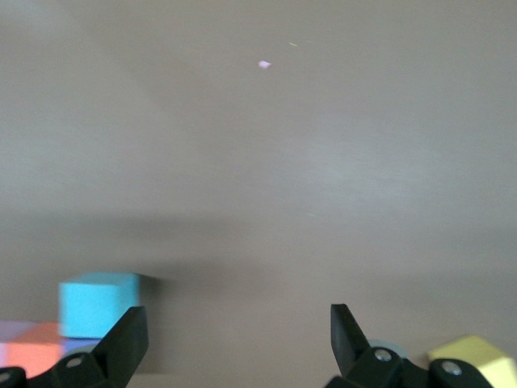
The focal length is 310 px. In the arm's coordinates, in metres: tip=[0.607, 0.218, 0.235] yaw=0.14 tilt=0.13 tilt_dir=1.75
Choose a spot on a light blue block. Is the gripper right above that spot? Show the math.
Light blue block: pixel (98, 303)
Going straight down, the gripper lands at: (251, 245)
Error right in the image ≈ -0.166 m
Error up in the image ≈ -0.052 m
Image right, in the arm's axes = (cos(yaw), sin(yaw)) = (cos(0.14), sin(0.14)) = (0.990, 0.140)
Image up, in the arm's axes = (-sin(yaw), cos(yaw)) = (-0.140, 0.990)
Move = error right · image right + error up · image up = -0.166 · (0.990, 0.140) + (-0.052) · (-0.140, 0.990) = (-0.157, -0.075) m
Target = tip + move = (0.607, 0.218) + (-0.157, -0.075) = (0.450, 0.143) m
Length of the move = √((-0.157)² + (-0.075)²) = 0.174 m
Lined up (within 0.02 m)? 0.174 ≥ 0.02, so no
